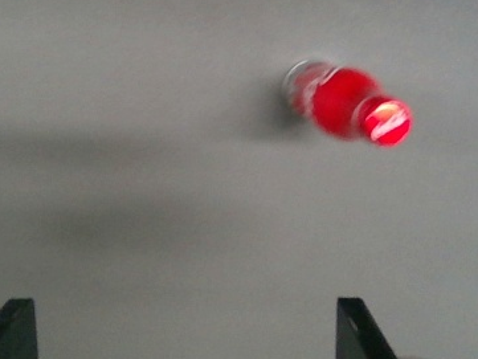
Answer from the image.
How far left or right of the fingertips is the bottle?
Right 9.3 cm
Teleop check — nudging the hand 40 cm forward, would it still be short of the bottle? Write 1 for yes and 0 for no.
0
